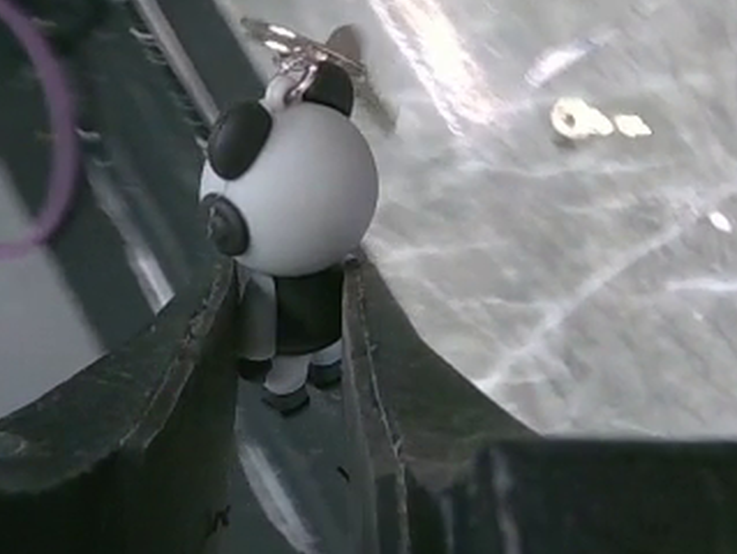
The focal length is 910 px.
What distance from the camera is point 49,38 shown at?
1.482ft

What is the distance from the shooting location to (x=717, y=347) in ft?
1.191

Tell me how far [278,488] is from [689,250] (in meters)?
0.343

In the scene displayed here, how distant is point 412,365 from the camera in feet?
0.321

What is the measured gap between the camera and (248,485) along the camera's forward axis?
42mm

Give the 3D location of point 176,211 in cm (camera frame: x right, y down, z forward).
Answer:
(-9.5, -3.3, 44.5)

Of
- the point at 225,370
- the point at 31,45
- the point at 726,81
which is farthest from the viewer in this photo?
the point at 31,45

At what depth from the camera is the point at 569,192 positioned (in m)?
0.373

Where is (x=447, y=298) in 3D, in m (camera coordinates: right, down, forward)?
(0.034, 0.009, 0.402)

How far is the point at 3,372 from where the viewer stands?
0.508m

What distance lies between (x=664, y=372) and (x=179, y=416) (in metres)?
0.319

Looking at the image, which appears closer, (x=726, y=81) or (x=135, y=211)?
(x=726, y=81)

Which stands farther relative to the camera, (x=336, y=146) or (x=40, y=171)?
(x=40, y=171)

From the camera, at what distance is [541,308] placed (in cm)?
38.7

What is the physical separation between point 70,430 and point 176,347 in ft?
0.079

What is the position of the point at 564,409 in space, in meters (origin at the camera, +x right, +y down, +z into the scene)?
(0.081, 0.054, 0.392)

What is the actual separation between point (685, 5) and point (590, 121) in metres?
0.056

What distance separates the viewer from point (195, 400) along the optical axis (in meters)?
0.089

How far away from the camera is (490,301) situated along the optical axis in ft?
1.296

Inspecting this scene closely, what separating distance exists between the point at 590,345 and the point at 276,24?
0.197 metres

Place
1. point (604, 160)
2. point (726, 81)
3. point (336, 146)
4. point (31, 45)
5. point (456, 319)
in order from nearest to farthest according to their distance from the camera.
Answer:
1. point (336, 146)
2. point (726, 81)
3. point (604, 160)
4. point (456, 319)
5. point (31, 45)

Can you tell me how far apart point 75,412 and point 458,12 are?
0.322 m
